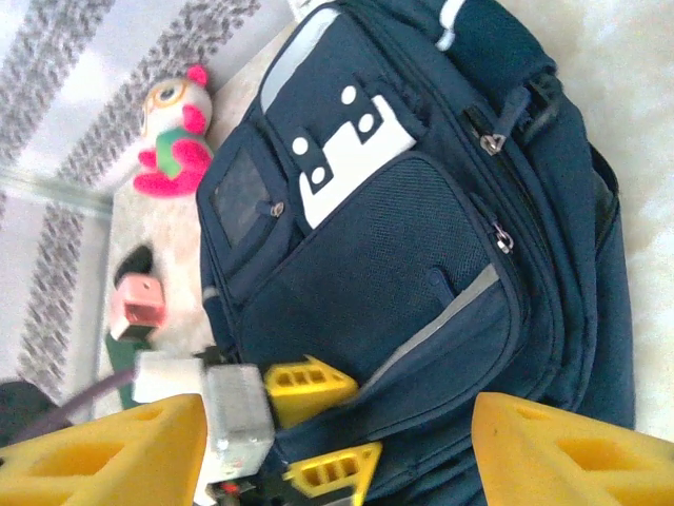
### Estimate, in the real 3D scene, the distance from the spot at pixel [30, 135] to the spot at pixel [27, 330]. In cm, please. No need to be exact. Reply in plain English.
In the real scene, the spot at pixel [30, 135] and the spot at pixel [27, 330] are separated by 34cm, point to point.

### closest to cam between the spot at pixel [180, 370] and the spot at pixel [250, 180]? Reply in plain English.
Comparing the spot at pixel [180, 370] and the spot at pixel [250, 180], the smaller distance from the camera belongs to the spot at pixel [180, 370].

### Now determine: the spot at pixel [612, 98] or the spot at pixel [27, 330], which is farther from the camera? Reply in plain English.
Of the spot at pixel [612, 98] and the spot at pixel [27, 330], the more distant from the viewpoint is the spot at pixel [27, 330].

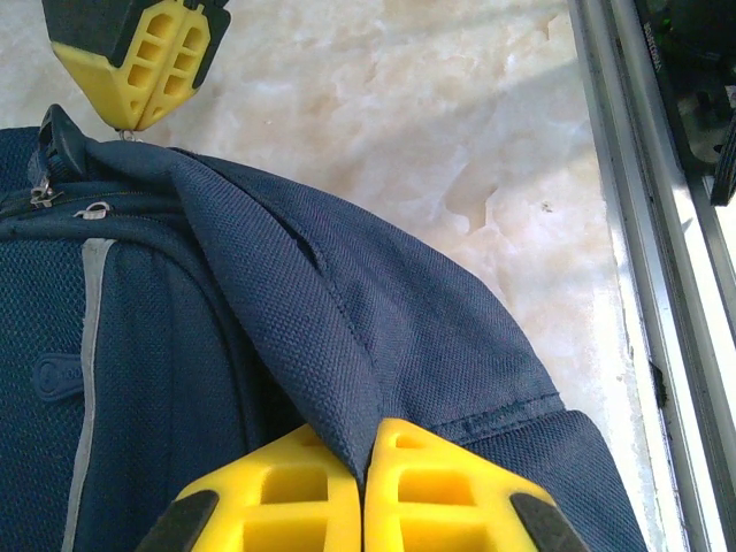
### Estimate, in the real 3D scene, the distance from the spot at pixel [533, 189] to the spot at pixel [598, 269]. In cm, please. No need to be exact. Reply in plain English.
In the real scene, the spot at pixel [533, 189] and the spot at pixel [598, 269] are separated by 6cm, point to point.

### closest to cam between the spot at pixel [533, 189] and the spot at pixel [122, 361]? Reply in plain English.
Comparing the spot at pixel [533, 189] and the spot at pixel [122, 361], the smaller distance from the camera belongs to the spot at pixel [122, 361].

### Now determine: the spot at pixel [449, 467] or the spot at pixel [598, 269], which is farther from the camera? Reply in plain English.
Of the spot at pixel [449, 467] and the spot at pixel [598, 269], the more distant from the viewpoint is the spot at pixel [598, 269].

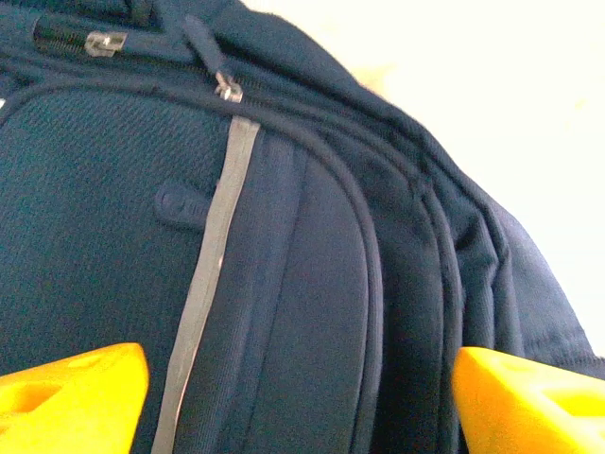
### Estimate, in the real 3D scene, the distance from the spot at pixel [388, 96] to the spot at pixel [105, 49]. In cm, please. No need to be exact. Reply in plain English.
In the real scene, the spot at pixel [388, 96] and the spot at pixel [105, 49] are separated by 12cm, point to point.

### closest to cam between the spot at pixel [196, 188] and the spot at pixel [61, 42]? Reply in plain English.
Comparing the spot at pixel [196, 188] and the spot at pixel [61, 42], the smaller distance from the camera belongs to the spot at pixel [196, 188].

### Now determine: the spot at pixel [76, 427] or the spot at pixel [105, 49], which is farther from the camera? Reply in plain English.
Of the spot at pixel [76, 427] and the spot at pixel [105, 49], the more distant from the viewpoint is the spot at pixel [105, 49].

